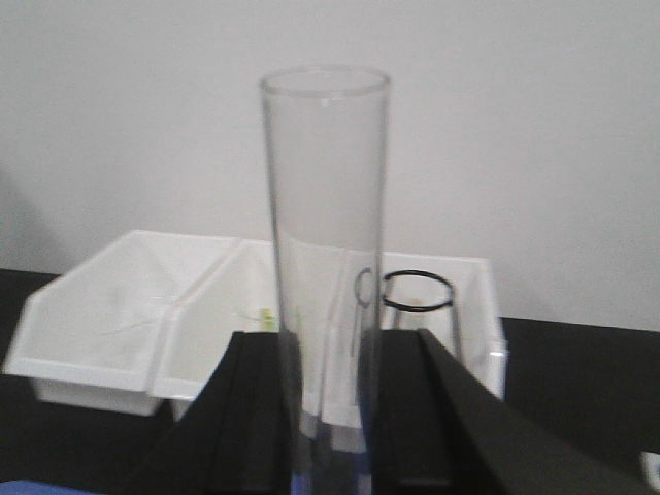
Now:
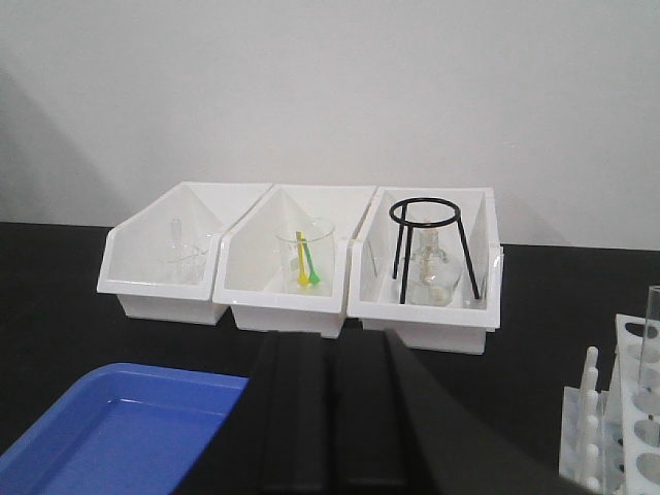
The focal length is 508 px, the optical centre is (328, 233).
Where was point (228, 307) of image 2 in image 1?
[166, 401]
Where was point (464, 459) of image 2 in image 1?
on the gripper
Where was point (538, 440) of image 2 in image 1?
out of view
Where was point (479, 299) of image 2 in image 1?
hidden
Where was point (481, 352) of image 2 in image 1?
hidden
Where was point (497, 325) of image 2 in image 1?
hidden
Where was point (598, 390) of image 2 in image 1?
out of view
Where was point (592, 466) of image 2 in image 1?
out of view
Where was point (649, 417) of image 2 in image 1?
out of view
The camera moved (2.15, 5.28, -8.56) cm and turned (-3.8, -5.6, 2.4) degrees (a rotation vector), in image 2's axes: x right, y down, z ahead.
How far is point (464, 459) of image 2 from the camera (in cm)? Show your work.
Match in image 1: it moves with the camera, so can't triangulate
Depth ≈ 6.9 cm
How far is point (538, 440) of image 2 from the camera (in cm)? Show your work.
Match in image 1: out of view, so can't triangulate
Depth ≈ 44.2 cm
